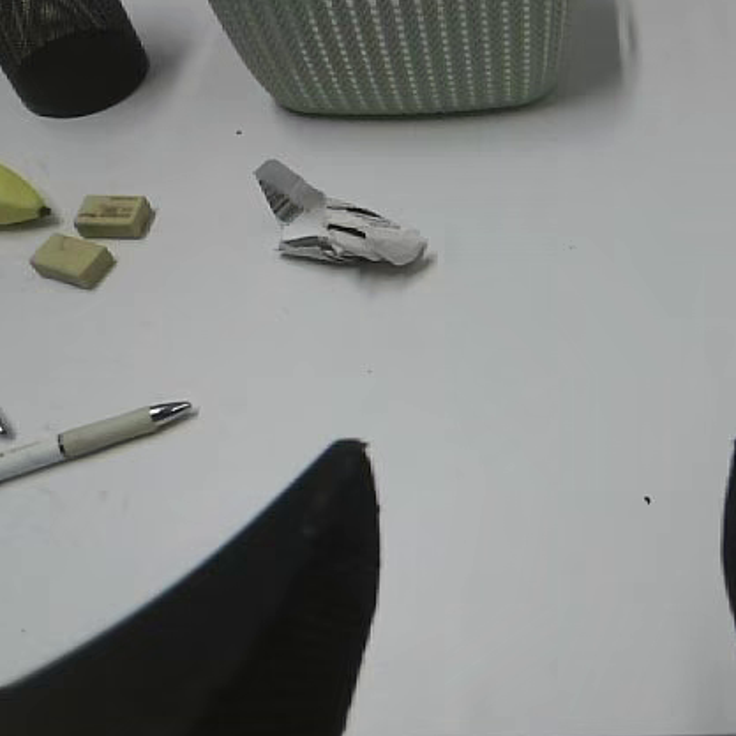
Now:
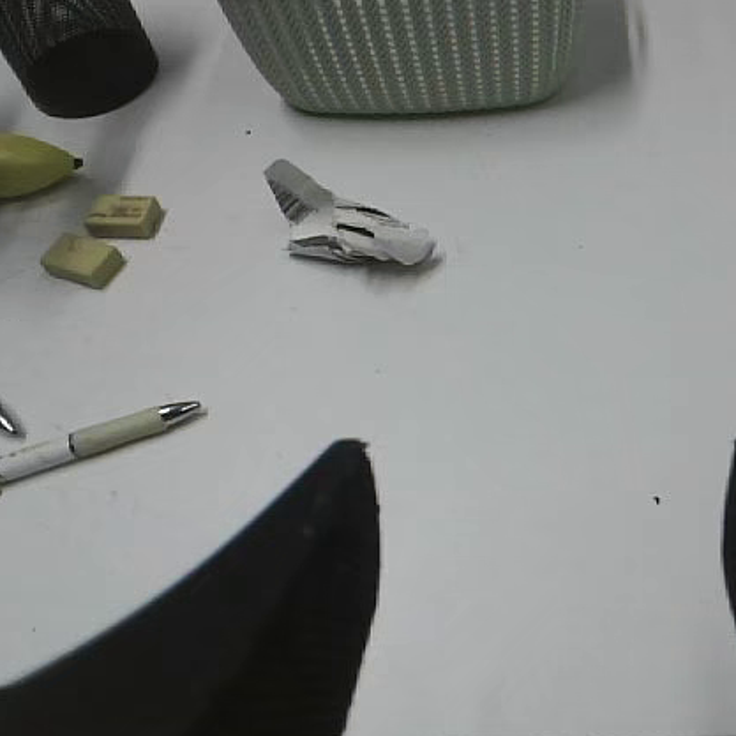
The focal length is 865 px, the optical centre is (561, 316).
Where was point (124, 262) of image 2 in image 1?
[113, 262]
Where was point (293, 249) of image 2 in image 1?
[284, 250]
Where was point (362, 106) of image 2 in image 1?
[353, 107]
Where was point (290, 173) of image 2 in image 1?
[281, 174]
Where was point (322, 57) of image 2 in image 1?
[313, 57]
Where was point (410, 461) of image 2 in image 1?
[401, 461]
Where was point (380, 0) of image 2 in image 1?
[371, 1]
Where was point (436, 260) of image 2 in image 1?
[428, 260]
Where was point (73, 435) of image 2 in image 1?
[62, 435]
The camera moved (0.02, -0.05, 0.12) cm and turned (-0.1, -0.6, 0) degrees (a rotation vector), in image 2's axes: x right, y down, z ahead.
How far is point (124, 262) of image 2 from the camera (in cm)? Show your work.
Same point in image 1: (113, 262)
Lens distortion: small
Corrected for the turn = (113, 262) rotated by (0.1, 0.6, 0) degrees = (124, 261)
Disparity in y = 261 − 262 = -1 px, too small to triangulate
Depth by eye ≈ 45.2 cm
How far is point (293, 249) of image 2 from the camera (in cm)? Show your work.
Same point in image 1: (284, 250)
Lens distortion: small
Corrected for the turn = (284, 250) rotated by (0.1, 0.6, 0) degrees = (294, 249)
Disparity in x = 294 − 293 = 1 px, too small to triangulate
Depth by eye ≈ 44.8 cm
